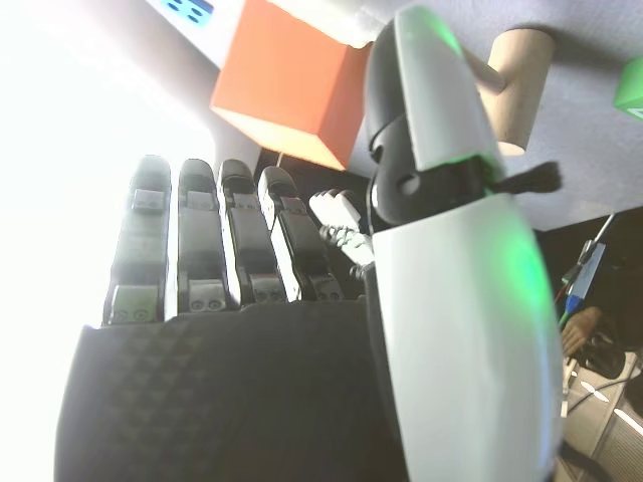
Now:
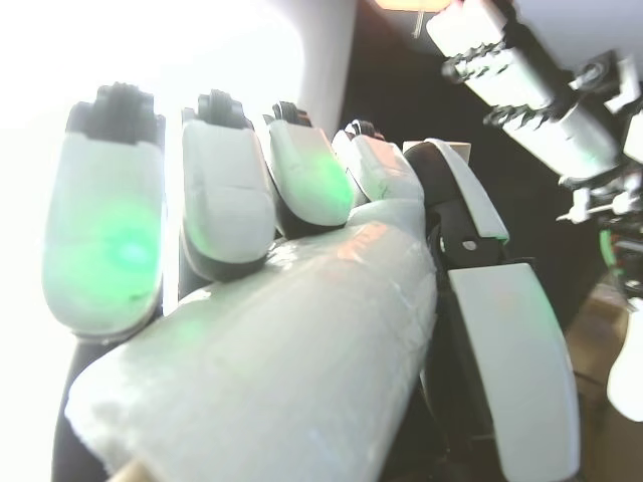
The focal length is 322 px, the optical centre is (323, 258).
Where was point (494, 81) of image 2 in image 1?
[331, 204]
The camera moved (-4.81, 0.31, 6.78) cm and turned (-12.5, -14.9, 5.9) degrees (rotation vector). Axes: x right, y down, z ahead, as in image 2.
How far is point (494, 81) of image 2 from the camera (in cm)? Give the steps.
Match in image 1: (331, 204)
Lens distortion: too large to triangulate
Depth ≈ 24.0 cm
